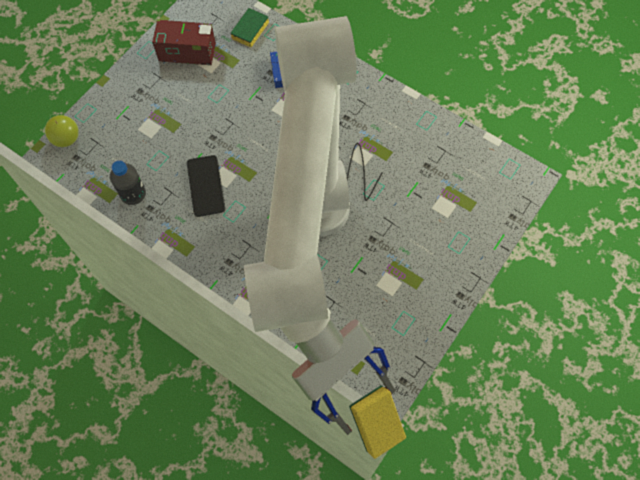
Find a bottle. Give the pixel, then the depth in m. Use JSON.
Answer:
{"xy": [127, 183], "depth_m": 1.552}

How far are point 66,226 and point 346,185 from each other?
758 millimetres

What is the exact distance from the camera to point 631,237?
250.8cm

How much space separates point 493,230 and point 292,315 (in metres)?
0.695

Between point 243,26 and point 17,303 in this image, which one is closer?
point 243,26

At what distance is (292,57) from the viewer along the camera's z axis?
43.06 inches

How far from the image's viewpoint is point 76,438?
7.386ft

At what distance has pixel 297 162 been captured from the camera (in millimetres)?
1090

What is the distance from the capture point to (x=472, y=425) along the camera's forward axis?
7.417 feet

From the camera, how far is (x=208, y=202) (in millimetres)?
1627

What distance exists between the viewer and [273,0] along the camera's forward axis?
2.923 m

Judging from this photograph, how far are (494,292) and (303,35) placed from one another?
5.062ft

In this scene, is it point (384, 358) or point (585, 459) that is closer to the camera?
point (384, 358)

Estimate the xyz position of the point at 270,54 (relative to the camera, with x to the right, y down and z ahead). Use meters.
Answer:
(-0.120, -0.449, 1.759)

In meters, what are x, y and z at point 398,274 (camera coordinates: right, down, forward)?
(0.169, 0.074, 1.566)

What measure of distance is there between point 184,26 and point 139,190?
1.409 feet

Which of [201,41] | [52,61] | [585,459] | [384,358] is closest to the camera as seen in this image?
[384,358]

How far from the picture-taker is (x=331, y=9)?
2903 millimetres
